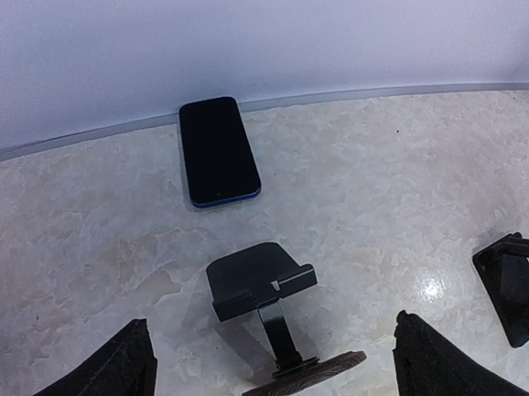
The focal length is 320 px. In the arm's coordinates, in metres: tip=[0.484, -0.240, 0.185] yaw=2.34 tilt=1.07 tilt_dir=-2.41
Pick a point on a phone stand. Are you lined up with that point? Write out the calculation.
Phone stand: pixel (523, 309)
Where the gripper would land, going straight down: (262, 362)
Gap right in the image ~ 0.270 m
Gap up in the image ~ 0.010 m
Image right, in the arm's axes = (cos(yaw), sin(yaw)) = (cos(2.34), sin(2.34)) = (-0.696, 0.718)
Image up, in the arm's axes = (-sin(yaw), cos(yaw)) = (-0.718, -0.696)
Move = gap right * image right + gap up * image up = 0.270 * (-0.696, 0.718) + 0.010 * (-0.718, -0.696) = (-0.195, 0.187) m
New position = tip + move = (0.484, -0.240) + (-0.195, 0.187) = (0.289, -0.053) m
Length of the move = sqrt((-0.195)**2 + 0.187**2) = 0.270 m
Lined up (within 0.02 m)? 0.270 >= 0.02, so no
